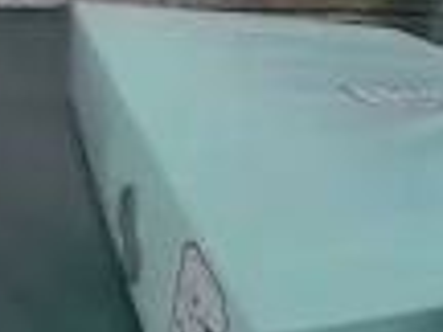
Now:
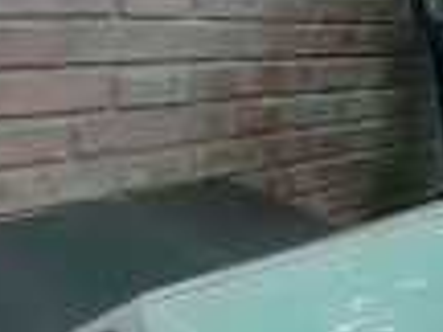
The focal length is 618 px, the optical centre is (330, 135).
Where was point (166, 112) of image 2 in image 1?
out of view
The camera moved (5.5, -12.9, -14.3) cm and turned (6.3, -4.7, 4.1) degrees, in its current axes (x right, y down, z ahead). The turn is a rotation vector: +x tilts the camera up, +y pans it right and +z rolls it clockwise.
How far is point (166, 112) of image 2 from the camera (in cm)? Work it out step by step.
In image 1: out of view, so can't triangulate
Estimated depth ≈ 85.1 cm
